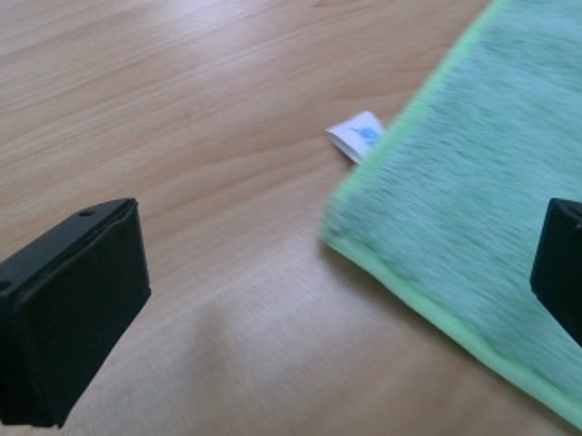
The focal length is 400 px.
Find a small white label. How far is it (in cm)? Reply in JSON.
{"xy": [357, 135], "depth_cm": 15.7}
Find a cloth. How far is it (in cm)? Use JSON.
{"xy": [548, 137], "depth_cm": 15.7}
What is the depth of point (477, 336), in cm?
12.4
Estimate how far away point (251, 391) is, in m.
0.118
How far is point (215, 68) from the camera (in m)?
0.173
